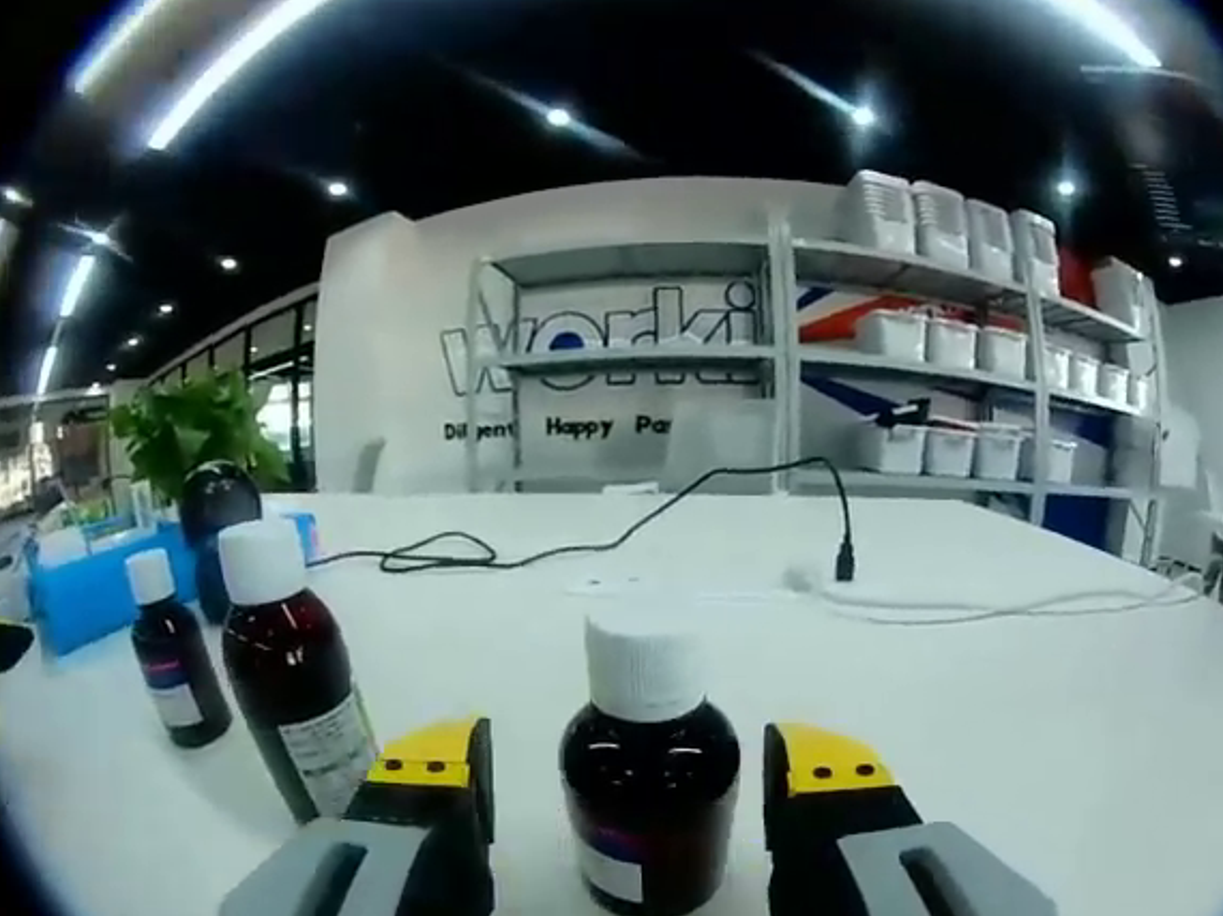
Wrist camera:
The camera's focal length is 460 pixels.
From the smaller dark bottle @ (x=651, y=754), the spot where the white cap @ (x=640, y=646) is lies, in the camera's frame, 0 cm left, 2 cm up and 0 cm forward.
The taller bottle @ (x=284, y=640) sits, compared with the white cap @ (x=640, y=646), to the left in the photo.
